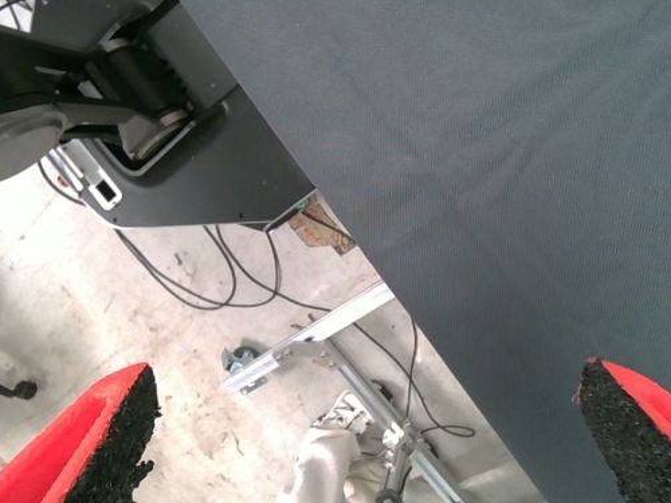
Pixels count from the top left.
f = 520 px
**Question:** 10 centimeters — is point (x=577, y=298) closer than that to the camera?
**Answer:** Nope.

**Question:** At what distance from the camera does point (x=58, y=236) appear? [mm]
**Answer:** 1595 millimeters.

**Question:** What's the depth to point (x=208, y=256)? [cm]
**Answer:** 146 centimeters.

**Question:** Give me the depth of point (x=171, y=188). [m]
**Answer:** 0.96 meters.

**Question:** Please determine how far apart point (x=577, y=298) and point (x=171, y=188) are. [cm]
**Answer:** 85 centimeters.

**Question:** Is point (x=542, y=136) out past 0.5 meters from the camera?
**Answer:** Nope.

